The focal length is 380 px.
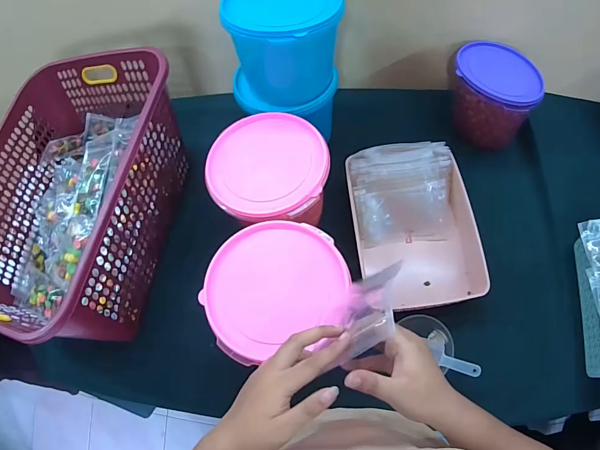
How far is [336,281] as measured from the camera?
1.694ft

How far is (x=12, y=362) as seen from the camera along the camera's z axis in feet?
2.511

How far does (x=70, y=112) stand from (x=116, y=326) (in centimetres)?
55.6

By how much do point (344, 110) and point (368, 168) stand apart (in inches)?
13.88

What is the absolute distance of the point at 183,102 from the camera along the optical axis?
970mm

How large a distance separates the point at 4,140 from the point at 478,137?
1090mm

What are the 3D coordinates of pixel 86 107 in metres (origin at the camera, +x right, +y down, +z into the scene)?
(-0.514, -0.287, 0.773)

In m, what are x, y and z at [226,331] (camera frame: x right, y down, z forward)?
(-0.103, 0.150, 0.511)

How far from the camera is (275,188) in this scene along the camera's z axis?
2.004 ft

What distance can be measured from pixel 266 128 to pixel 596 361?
76.4 centimetres

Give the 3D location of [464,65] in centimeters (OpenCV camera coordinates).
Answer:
(34.6, -33.8, 68.8)

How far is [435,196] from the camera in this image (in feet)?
2.330

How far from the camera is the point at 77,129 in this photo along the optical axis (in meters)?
0.816

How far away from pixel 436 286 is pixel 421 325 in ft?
0.277

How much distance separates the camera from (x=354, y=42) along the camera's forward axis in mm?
777

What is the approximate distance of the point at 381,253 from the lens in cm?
72.1

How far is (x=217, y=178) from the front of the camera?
63.0cm

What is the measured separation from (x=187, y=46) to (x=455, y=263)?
0.804 meters
